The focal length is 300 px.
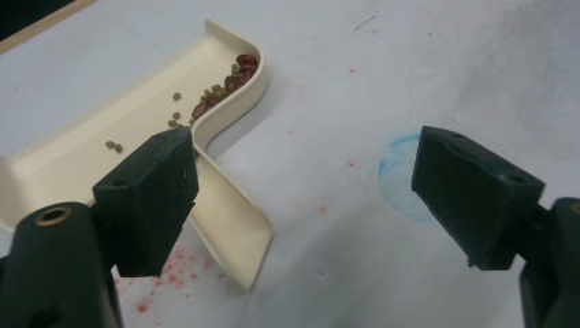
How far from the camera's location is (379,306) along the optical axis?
0.12 meters

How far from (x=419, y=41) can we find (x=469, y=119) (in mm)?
72

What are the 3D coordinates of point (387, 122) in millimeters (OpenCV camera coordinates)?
(54, -23, 166)

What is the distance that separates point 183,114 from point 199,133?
1.58 inches

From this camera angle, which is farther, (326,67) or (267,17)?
(267,17)

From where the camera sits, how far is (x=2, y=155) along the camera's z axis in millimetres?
213

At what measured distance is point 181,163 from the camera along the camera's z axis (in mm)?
93

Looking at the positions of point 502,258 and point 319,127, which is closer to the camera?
point 502,258

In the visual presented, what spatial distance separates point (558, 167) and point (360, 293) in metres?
0.11

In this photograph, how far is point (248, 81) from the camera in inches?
6.96

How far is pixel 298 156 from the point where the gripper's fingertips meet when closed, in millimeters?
56

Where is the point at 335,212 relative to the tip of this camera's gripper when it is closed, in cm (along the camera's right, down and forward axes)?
(1.7, 2.8, 3.4)

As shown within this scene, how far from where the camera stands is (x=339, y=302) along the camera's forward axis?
0.12m

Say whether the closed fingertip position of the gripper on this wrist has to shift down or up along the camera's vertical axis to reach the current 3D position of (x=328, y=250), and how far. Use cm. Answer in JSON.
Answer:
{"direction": "down", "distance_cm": 4.3}

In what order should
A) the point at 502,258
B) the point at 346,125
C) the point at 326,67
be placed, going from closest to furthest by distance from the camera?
1. the point at 502,258
2. the point at 346,125
3. the point at 326,67

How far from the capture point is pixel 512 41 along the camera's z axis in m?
0.18

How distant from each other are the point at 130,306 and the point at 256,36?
201 millimetres

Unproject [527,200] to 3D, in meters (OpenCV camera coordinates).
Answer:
(0.053, 0.008, 0.066)

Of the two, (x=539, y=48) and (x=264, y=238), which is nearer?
(x=264, y=238)

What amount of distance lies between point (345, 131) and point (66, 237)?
136 millimetres

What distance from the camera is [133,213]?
0.07 meters

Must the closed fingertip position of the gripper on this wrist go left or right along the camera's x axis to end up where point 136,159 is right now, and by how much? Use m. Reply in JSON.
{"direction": "left", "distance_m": 0.047}

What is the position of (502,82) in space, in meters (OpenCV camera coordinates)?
(0.120, -0.046, 0.166)

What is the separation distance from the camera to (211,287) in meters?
0.13

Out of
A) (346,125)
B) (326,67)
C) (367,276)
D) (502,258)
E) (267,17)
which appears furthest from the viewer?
(267,17)

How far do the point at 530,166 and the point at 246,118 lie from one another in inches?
5.93

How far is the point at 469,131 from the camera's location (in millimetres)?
152
